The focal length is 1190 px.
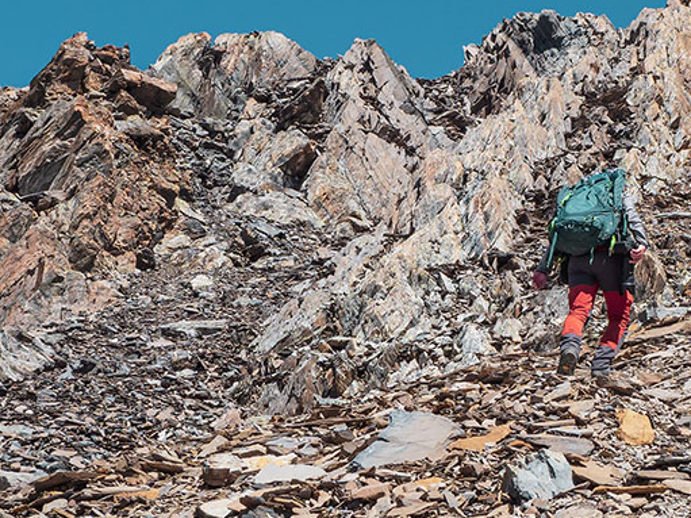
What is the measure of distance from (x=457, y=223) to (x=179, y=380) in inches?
181

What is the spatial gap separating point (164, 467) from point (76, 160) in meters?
16.1

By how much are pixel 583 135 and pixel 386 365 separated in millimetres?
8505

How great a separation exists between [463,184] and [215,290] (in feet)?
16.0

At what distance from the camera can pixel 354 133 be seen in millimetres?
29277

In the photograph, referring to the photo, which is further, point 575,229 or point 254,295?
point 254,295

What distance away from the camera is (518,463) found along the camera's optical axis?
28.0 feet

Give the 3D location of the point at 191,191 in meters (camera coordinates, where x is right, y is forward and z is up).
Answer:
(-3.36, 27.16, 1.51)

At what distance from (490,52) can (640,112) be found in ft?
41.2

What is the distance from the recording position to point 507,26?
3270 cm

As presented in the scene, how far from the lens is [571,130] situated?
21403 millimetres

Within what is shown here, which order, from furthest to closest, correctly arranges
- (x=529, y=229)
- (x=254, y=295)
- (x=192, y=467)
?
(x=254, y=295) → (x=529, y=229) → (x=192, y=467)

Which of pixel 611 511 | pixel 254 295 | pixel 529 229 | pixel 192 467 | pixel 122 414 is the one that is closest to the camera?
pixel 611 511

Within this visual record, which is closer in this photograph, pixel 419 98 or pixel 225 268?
pixel 225 268

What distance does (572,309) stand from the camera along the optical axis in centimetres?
1226

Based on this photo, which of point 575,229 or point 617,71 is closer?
point 575,229

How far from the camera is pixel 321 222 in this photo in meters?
26.6

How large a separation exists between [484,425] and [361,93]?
21218 millimetres

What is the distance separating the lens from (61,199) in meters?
24.9

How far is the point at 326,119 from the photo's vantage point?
30.5m

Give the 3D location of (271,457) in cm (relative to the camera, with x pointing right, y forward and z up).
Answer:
(-65, 1088, -177)

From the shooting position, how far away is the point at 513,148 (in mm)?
20389

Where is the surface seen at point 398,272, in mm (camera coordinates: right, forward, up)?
(709, 16016, -180)
